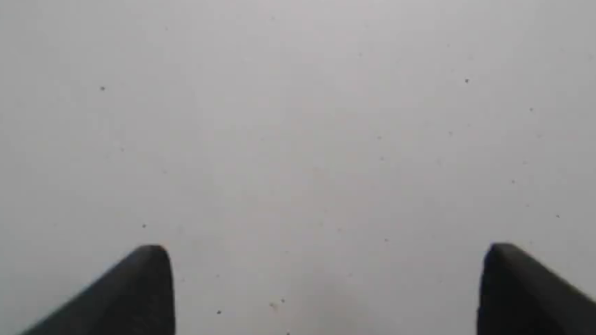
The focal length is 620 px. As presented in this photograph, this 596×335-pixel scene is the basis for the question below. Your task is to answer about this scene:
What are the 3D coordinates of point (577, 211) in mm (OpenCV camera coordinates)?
(88, 14, 195)

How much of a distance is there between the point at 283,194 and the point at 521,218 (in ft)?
0.248

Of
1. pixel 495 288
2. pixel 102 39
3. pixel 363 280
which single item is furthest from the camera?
pixel 363 280

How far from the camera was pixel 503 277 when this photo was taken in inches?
4.18

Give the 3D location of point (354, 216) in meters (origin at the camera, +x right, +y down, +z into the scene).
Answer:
(0.017, 0.015, 0.184)

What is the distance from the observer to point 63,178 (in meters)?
0.169

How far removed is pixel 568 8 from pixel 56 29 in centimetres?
14.3

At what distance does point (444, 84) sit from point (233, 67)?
6.1 cm

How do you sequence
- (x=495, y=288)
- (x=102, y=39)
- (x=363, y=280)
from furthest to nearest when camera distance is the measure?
(x=363, y=280)
(x=102, y=39)
(x=495, y=288)

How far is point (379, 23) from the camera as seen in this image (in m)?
0.172

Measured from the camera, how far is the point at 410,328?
0.641 ft

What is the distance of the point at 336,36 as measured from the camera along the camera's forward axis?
0.560 ft

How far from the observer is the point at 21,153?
0.166 metres

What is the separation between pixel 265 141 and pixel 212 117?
0.016 m

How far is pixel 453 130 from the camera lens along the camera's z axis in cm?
18.3

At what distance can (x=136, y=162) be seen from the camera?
6.72 inches

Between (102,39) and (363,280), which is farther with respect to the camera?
(363,280)

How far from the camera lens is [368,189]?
183mm

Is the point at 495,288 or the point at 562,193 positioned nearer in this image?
the point at 495,288

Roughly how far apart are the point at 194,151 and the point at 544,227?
111mm

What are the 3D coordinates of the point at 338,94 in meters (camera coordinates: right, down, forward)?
(0.011, -0.021, 0.175)

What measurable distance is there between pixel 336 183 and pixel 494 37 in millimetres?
62
